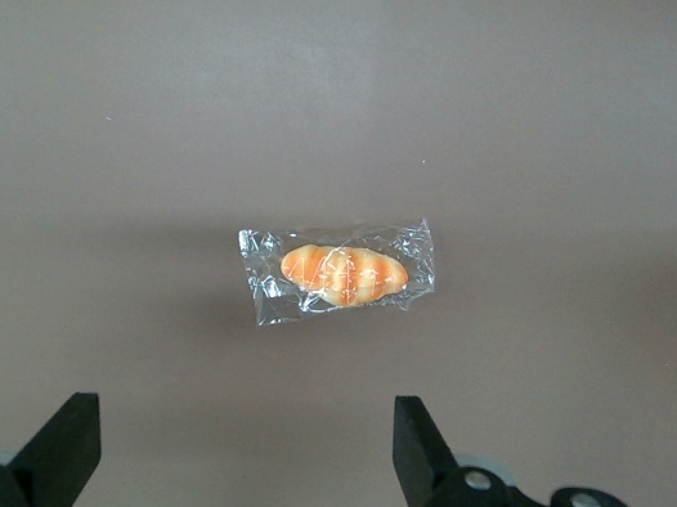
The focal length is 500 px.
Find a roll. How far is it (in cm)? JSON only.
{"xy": [341, 273], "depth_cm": 50.9}
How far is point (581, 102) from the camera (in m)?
0.517
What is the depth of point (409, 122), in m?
0.520
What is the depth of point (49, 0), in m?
0.497
